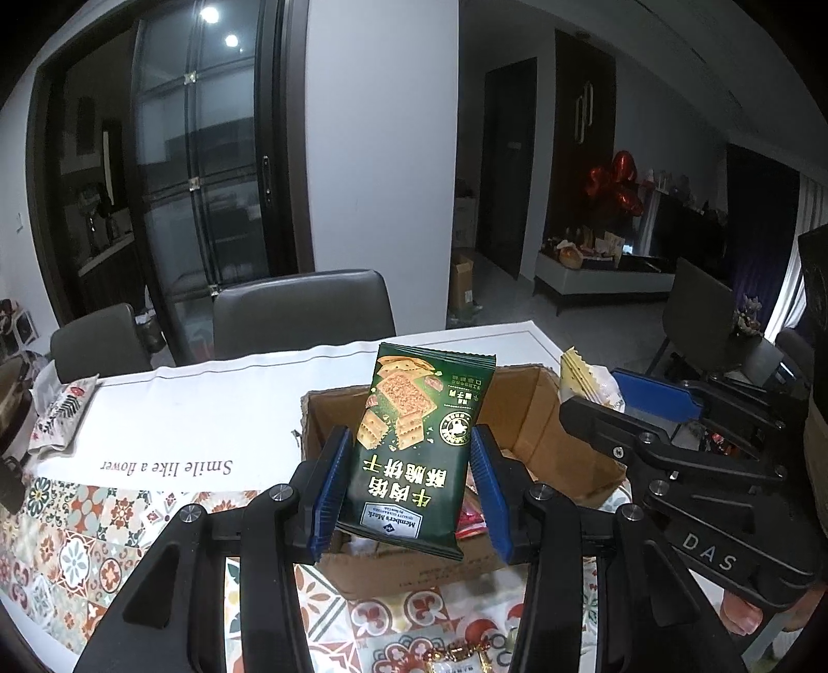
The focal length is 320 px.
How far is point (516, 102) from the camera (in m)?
2.070
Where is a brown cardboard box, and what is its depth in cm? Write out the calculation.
Position in the image: (461, 297)
Opposite edges: (460, 311), (461, 253)
Size in the image = sqrt((461 - 460)^2 + (311 - 253)^2) = 58 px
True size: about 28.9 cm
Depth = focal length * true size / size in the image = 320 * 28.9 / 58 = 159.4 cm
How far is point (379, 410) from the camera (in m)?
0.121
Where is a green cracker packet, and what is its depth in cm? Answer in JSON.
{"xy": [403, 496], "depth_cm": 10.4}
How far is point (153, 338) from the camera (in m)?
1.672
